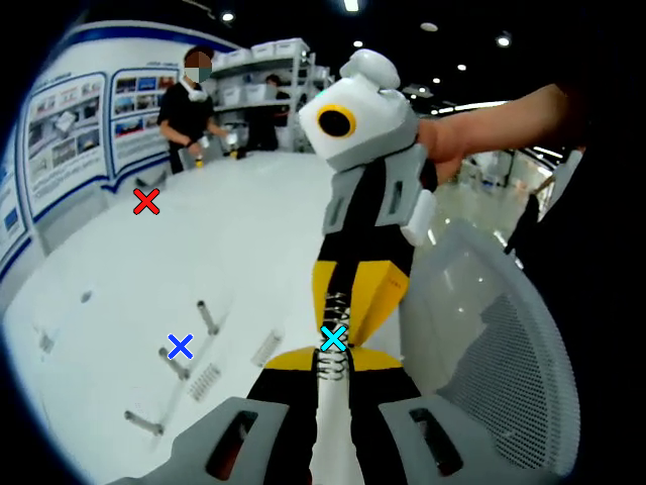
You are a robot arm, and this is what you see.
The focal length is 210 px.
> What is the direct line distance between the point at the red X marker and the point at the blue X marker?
Approx. 75.8 centimeters
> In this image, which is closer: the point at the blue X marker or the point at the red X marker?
The point at the blue X marker
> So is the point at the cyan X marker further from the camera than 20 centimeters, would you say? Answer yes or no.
No
